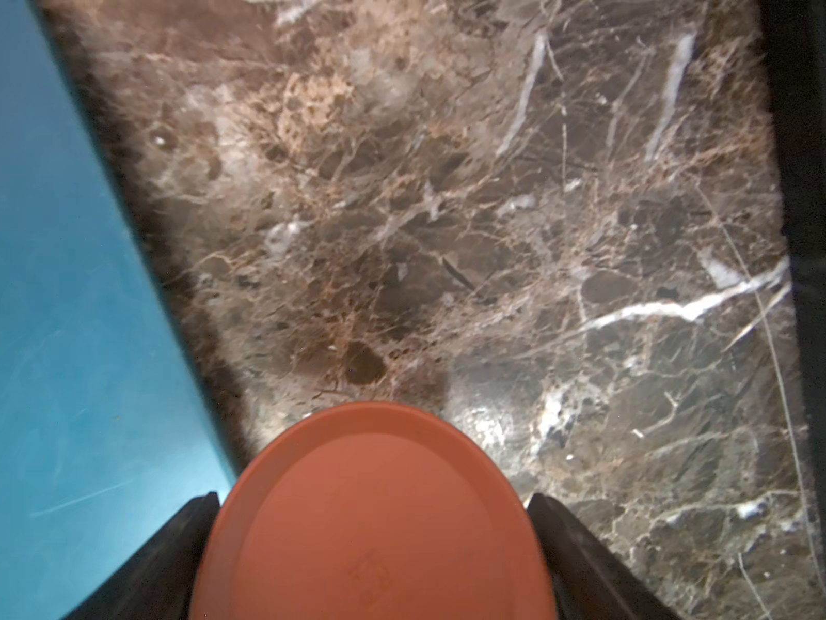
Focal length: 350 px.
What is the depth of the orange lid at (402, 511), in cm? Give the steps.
Actual size ≈ 6.8 cm
Opposite edges: (220, 511), (524, 511)
Apparent size = 524 - 220 = 304 px
Distance = focal length · actual size / apparent size = 350 · 6.8 / 304 = 7.8 cm
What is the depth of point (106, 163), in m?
0.126
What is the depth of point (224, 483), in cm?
13.4
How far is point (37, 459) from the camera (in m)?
0.132
